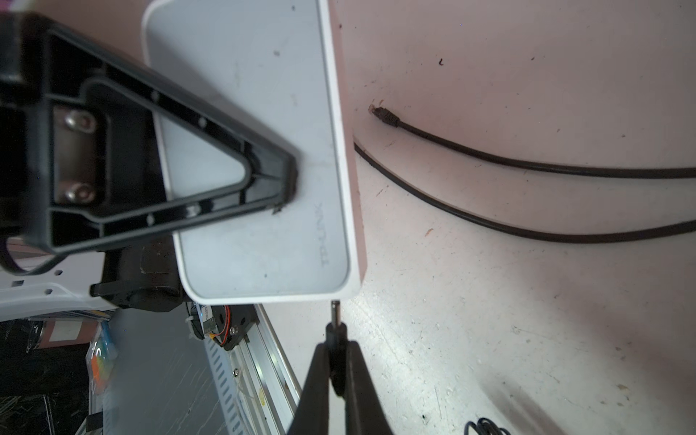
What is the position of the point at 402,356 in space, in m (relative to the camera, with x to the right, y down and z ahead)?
(0.063, 0.120, 0.225)

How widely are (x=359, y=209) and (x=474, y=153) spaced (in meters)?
0.195

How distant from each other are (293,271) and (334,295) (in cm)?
1.6

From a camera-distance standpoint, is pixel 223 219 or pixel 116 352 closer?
pixel 223 219

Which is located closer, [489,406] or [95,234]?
[95,234]

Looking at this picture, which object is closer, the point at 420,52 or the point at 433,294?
the point at 433,294

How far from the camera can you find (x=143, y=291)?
289 mm

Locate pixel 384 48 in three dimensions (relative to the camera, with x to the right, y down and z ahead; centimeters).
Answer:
(6.6, -20.9, 32.1)

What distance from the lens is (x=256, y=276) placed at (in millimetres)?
87

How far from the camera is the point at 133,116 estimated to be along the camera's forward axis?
3.44 inches

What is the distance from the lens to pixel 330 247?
0.262 ft

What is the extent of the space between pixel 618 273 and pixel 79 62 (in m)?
0.293

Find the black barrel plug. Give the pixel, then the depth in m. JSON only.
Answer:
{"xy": [336, 333], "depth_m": 0.091}

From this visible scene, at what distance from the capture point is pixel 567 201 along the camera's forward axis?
0.184 metres

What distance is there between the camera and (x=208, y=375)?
366 millimetres

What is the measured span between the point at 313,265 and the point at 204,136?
52 mm

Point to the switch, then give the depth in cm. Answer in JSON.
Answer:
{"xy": [264, 113], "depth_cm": 8.1}

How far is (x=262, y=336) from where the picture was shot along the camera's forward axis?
1.077ft

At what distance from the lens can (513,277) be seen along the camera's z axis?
192 mm
